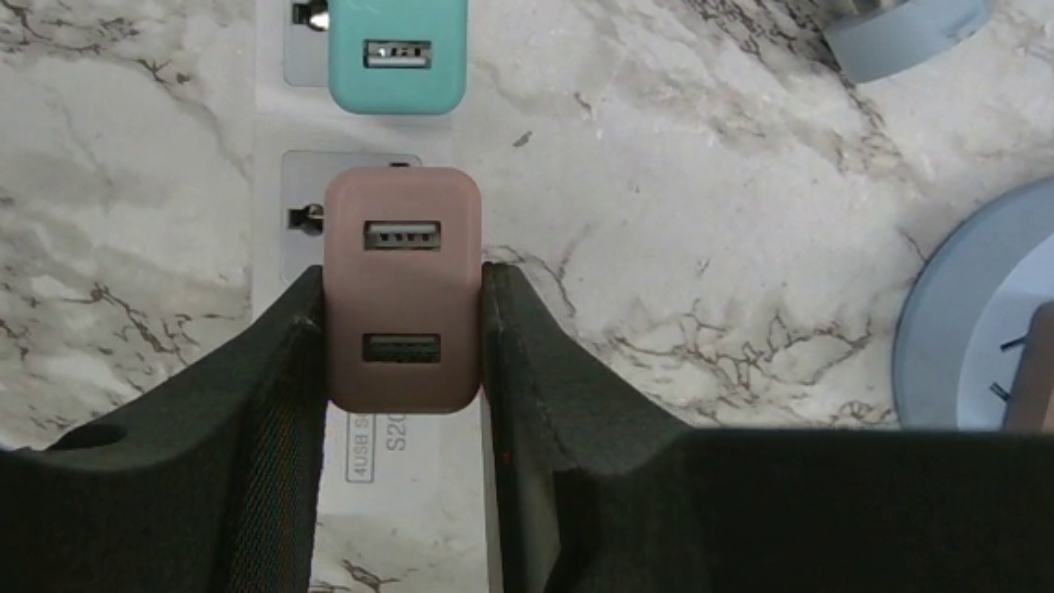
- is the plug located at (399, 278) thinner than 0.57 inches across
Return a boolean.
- False
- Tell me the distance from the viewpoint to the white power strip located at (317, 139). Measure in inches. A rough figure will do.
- The white power strip located at (317, 139) sits about 8 inches away.
